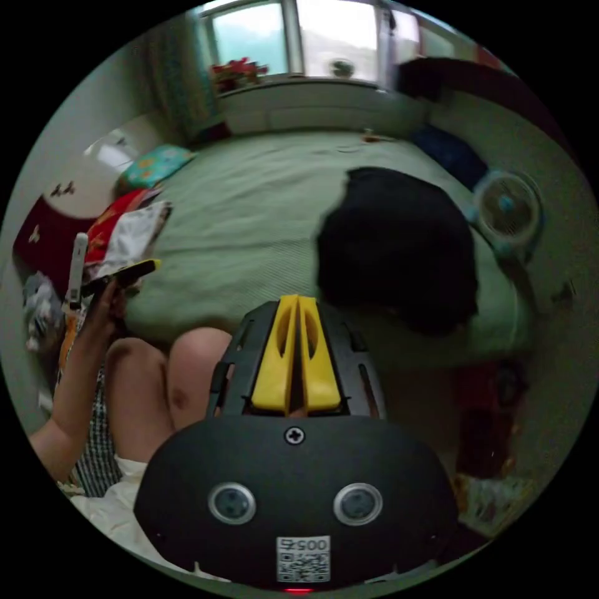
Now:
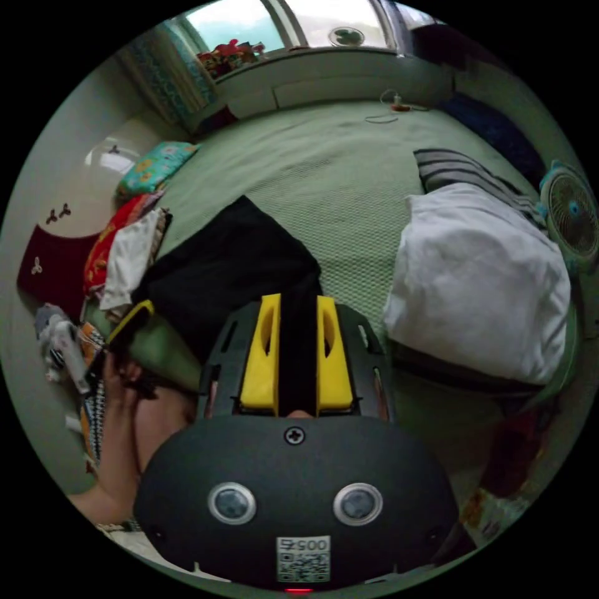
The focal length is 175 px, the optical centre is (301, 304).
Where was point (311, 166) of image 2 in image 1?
[286, 184]
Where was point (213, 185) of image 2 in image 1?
[209, 190]
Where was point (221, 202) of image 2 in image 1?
[216, 202]
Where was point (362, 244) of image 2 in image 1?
[311, 232]
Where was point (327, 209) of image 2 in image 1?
[292, 212]
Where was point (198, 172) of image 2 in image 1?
[195, 178]
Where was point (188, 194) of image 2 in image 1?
[186, 194]
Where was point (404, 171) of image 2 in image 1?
hidden
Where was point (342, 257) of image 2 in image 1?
[297, 239]
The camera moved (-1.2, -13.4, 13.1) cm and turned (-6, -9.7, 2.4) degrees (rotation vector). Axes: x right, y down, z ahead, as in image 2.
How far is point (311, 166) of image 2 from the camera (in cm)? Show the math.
Same point in image 1: (286, 184)
Lens distortion: too large to triangulate
Depth ≈ 38.2 cm
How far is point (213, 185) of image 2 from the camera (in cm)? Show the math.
Same point in image 1: (209, 190)
Lens distortion: too large to triangulate
Depth ≈ 48.3 cm
